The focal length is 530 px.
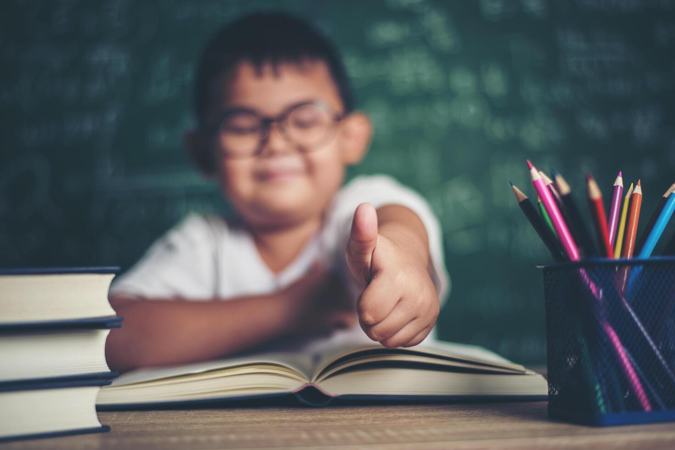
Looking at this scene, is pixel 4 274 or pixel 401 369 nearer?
pixel 4 274

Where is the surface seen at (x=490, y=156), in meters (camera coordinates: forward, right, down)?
(2.04, 0.59, -0.26)

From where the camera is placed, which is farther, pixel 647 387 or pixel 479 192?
pixel 479 192

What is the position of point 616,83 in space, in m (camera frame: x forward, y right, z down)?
(2.06, 1.08, -0.55)

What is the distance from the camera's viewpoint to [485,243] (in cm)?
201

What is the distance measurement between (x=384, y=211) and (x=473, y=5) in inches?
61.0

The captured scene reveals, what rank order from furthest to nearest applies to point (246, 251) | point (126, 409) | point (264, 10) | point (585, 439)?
1. point (264, 10)
2. point (246, 251)
3. point (126, 409)
4. point (585, 439)

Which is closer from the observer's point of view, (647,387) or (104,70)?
(647,387)

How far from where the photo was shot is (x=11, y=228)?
6.60 ft

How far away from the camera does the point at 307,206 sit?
122 centimetres

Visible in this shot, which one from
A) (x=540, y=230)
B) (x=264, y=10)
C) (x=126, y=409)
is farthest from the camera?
(x=264, y=10)

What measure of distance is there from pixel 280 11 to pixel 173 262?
118 cm

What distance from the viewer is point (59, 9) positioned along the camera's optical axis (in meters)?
2.08

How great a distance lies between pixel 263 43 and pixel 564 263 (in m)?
1.02

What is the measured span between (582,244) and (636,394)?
125 millimetres

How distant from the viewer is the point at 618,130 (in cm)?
205

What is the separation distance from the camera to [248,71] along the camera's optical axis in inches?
47.0

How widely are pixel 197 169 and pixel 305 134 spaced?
36.2 inches

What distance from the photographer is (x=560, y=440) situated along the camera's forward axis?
0.37 meters

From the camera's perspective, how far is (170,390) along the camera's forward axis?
556mm

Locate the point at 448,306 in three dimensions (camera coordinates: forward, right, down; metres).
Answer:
(1.97, 0.41, 0.30)

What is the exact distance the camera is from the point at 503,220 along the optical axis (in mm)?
2025

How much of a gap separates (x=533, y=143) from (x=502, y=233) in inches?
14.8
